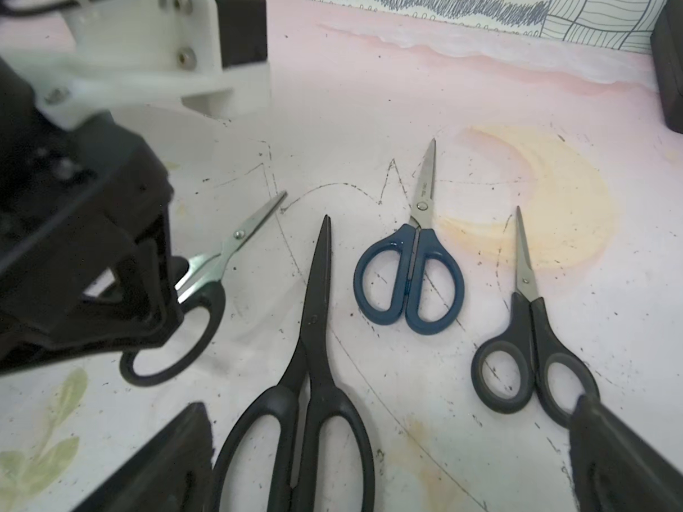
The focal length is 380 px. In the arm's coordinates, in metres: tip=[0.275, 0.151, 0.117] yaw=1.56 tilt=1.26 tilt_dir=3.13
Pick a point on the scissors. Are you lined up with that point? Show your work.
Scissors: pixel (412, 241)
Going straight down, the gripper lands at: (382, 505)
Offset right in the image ≈ 0.018 m
Offset up in the image ≈ 0.132 m
Image right, in the arm's axes = (cos(yaw), sin(yaw)) = (cos(1.56), sin(1.56)) = (0.011, 1.000)
Image up, in the arm's axes = (-sin(yaw), cos(yaw)) = (-1.000, 0.011)
Move = offset right * image right + offset up * image up = 0.018 * (0.011, 1.000) + 0.132 * (-1.000, 0.011) = (-0.132, 0.019) m
New position = tip + move = (0.275, 0.151) + (-0.132, 0.019) = (0.143, 0.170) m
Length of the move = sqrt((-0.132)^2 + 0.019^2) = 0.133 m
Lined up (within 0.02 m)? 0.133 >= 0.02, so no
